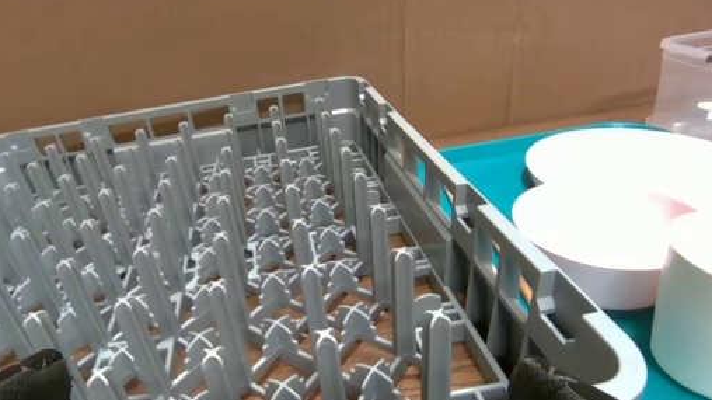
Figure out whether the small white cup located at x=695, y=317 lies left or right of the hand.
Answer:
Right.
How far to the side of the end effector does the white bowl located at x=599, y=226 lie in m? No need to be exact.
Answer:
Right by 0.25m.
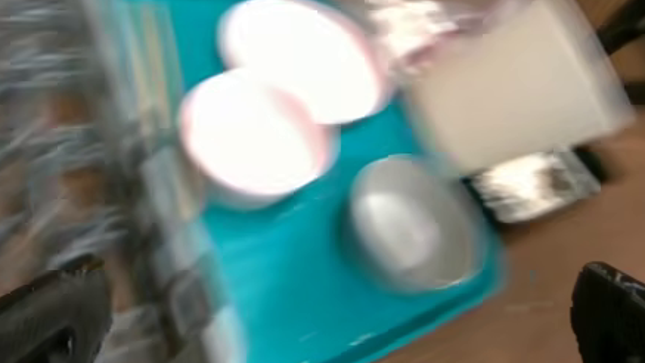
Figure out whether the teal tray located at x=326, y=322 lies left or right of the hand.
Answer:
Left.
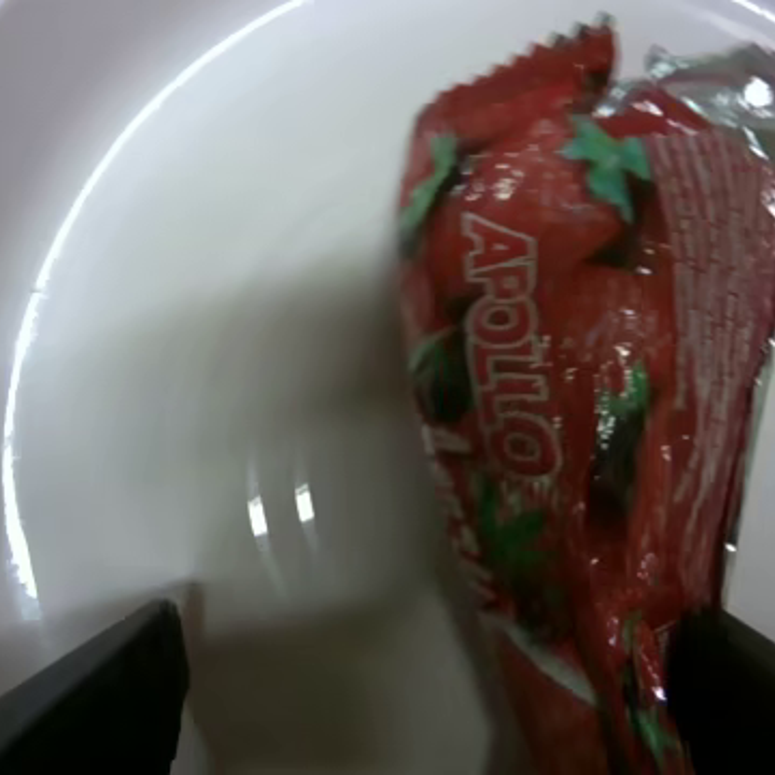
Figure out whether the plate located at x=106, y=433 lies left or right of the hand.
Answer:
Left.
